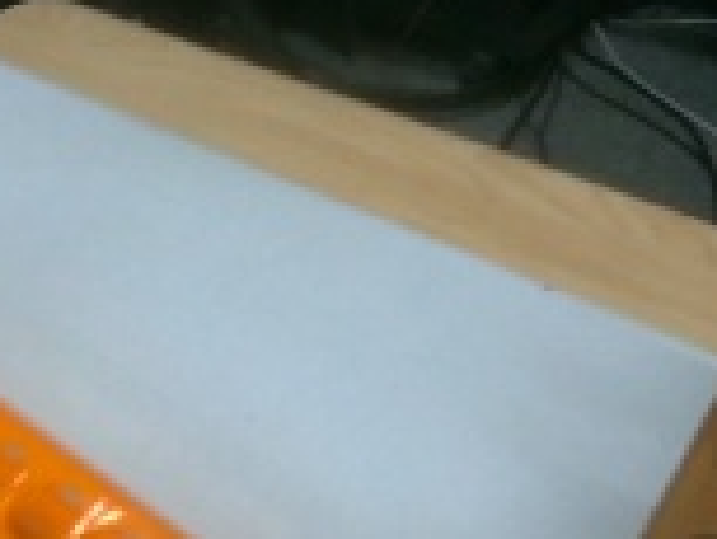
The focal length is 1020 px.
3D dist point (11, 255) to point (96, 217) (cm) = 3.7
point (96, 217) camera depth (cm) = 40.9
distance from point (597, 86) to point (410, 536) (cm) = 156.7
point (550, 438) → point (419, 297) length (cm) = 7.7
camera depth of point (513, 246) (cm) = 42.4
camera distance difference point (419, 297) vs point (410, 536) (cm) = 8.2
